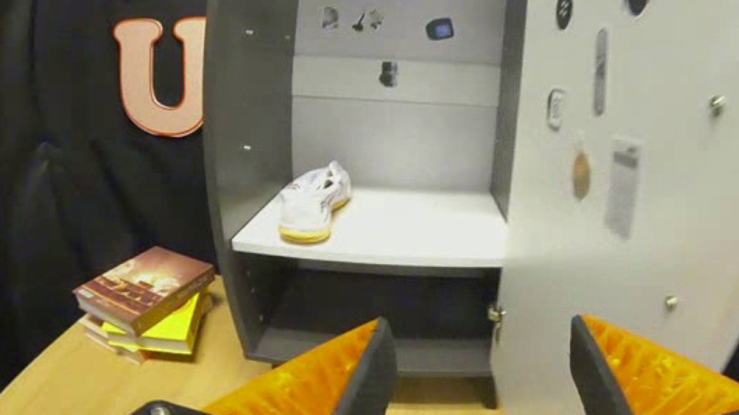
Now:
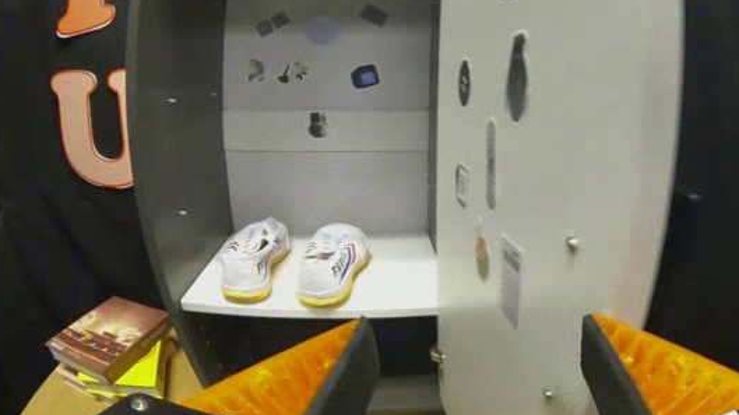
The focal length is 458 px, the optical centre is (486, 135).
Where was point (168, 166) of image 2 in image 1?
[237, 104]
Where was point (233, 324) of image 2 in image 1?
[283, 270]
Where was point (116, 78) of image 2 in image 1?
[184, 26]
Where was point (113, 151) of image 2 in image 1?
[173, 99]
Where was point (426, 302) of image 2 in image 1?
[491, 253]
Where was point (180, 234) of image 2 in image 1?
[242, 173]
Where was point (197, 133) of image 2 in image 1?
[267, 73]
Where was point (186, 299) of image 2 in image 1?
[238, 239]
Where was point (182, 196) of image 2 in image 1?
[245, 132]
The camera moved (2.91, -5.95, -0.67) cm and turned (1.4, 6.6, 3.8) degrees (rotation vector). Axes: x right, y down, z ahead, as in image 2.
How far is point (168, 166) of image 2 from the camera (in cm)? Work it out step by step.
In image 1: (237, 104)
Lens distortion: too large to triangulate
Depth by eye ≈ 45.8 cm
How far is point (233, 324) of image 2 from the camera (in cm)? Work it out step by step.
In image 1: (283, 270)
Lens distortion: too large to triangulate
Depth by eye ≈ 61.6 cm
